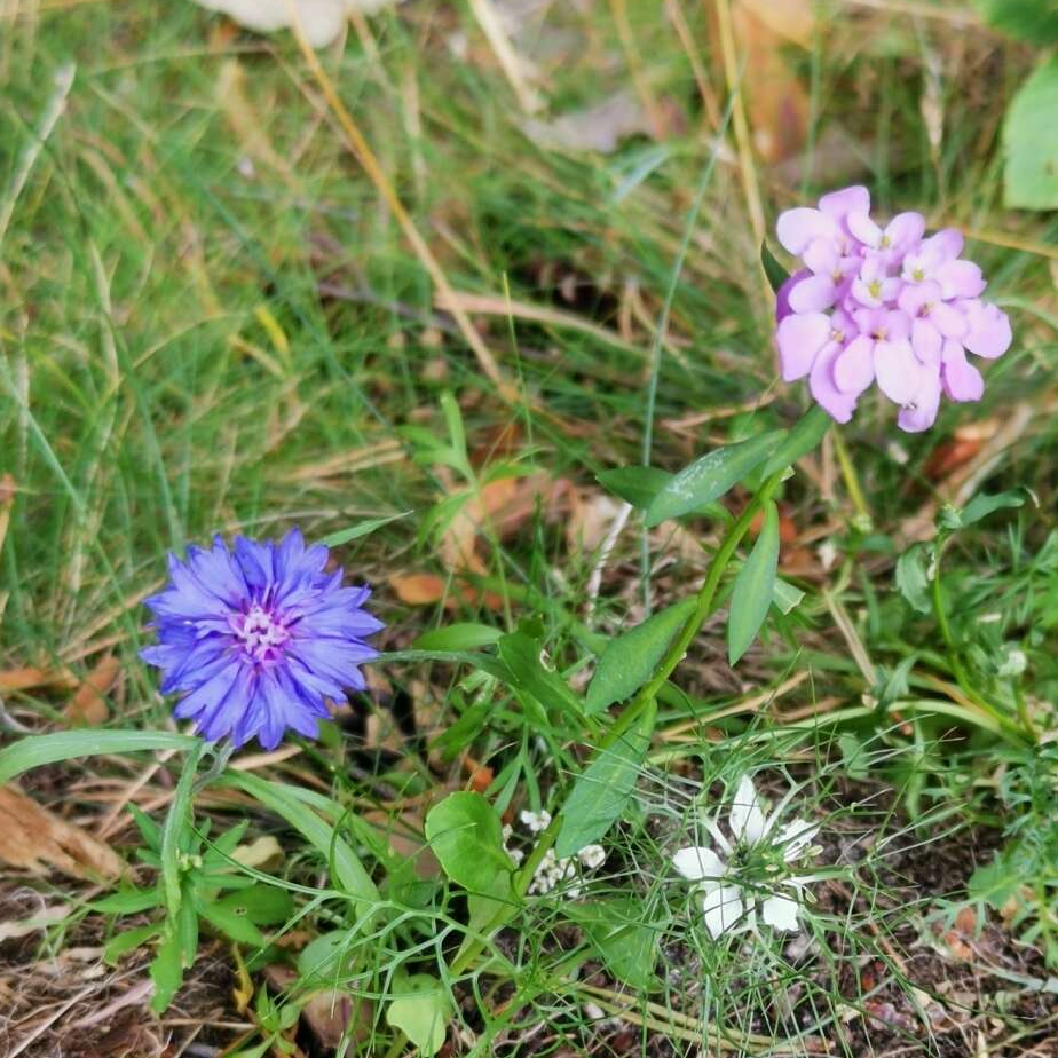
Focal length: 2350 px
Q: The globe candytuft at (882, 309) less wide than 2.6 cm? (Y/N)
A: N
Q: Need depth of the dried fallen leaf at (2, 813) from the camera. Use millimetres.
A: 431 mm
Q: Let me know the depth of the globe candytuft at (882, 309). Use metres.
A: 0.353 m
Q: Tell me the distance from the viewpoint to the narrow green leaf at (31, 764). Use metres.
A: 0.362 m
